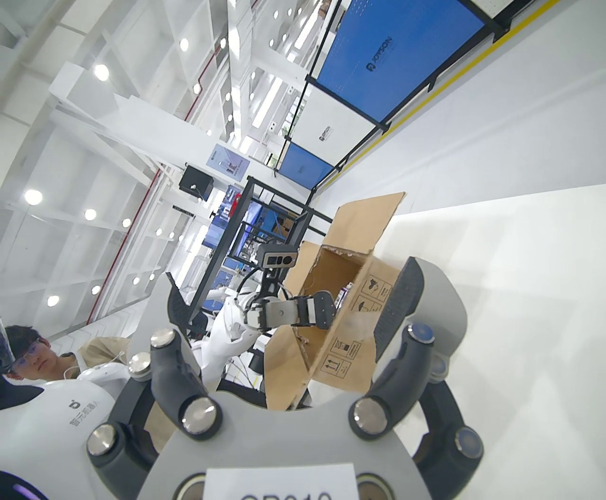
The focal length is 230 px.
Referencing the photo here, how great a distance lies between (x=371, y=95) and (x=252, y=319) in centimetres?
296.9

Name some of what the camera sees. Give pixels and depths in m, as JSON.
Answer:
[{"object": "box", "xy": [350, 303], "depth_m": 0.375}]

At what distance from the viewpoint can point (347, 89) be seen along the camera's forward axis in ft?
8.336

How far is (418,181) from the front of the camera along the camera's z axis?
69.03 inches

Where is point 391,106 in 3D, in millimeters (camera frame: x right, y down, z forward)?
(1104, -1647, 2500)

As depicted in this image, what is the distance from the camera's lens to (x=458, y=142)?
1.486 metres

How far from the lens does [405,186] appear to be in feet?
6.221

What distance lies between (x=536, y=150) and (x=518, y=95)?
467 mm

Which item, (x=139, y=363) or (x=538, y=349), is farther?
(x=538, y=349)

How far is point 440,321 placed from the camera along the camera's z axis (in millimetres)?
75

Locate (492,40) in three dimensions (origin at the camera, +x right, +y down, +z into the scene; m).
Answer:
(1.492, -1.596, 1.485)

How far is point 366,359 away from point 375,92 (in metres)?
2.914

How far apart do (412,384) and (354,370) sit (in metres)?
0.358

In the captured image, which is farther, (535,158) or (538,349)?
(535,158)

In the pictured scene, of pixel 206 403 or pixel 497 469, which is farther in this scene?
pixel 497 469

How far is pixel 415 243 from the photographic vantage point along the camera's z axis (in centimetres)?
54.1

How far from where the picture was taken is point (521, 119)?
1071 mm

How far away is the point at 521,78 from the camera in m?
1.139
